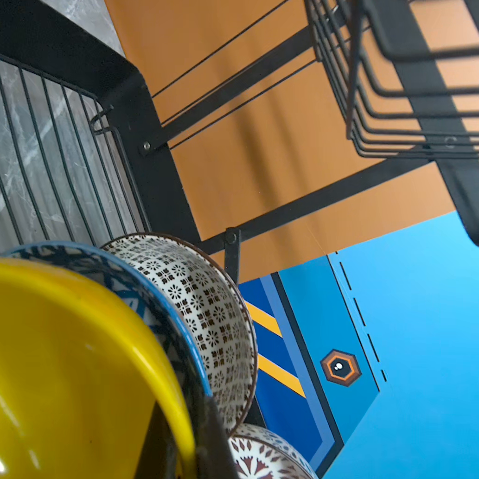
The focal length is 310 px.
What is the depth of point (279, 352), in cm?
43.2
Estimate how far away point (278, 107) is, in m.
0.38
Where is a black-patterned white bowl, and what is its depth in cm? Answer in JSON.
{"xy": [174, 253], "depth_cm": 17.1}
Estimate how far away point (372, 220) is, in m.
0.36
